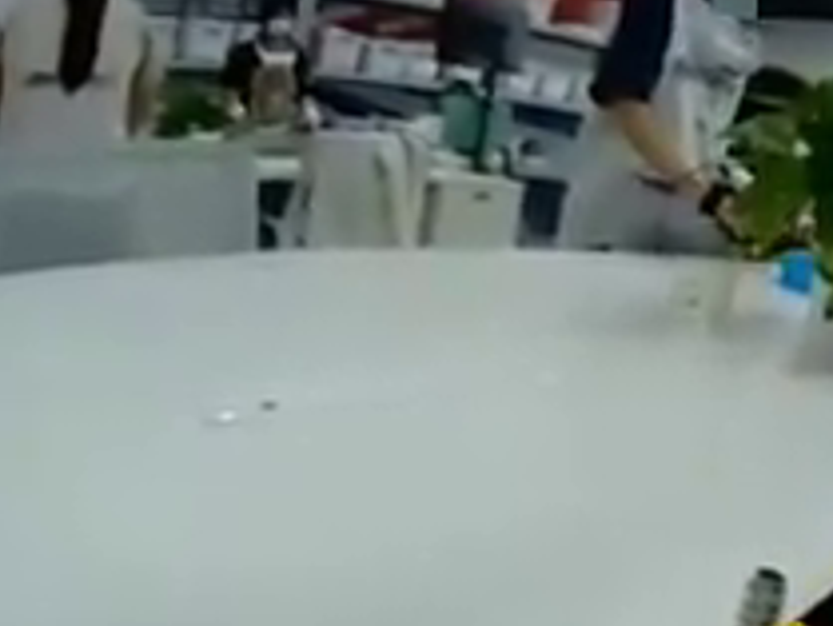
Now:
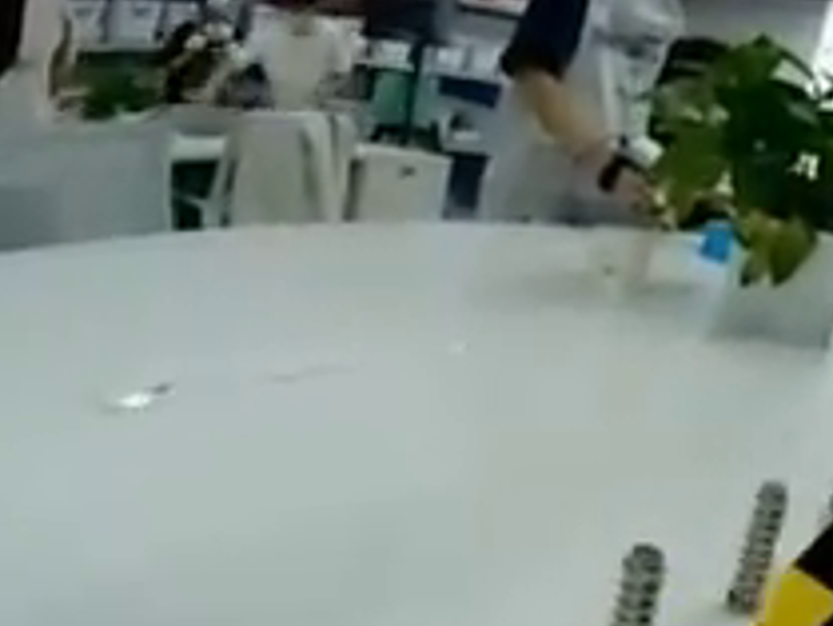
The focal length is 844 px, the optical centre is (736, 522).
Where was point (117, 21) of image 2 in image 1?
[190, 40]
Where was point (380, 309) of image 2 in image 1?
[472, 335]
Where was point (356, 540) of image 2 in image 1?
[470, 561]
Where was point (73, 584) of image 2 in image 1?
[193, 593]
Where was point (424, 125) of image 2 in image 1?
[496, 150]
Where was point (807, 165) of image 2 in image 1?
out of view
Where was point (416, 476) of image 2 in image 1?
[523, 501]
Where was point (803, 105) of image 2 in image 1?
out of view
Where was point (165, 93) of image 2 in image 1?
[238, 113]
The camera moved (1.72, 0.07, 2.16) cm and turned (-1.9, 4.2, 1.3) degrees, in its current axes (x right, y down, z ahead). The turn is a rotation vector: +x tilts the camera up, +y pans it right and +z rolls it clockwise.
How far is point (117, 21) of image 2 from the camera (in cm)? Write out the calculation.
Match in image 1: (190, 40)
Lens distortion: too large to triangulate
Estimated depth ≈ 290.4 cm
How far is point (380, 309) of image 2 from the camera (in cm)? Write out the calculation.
Match in image 1: (472, 335)
Lens distortion: too large to triangulate
Estimated depth ≈ 70.0 cm
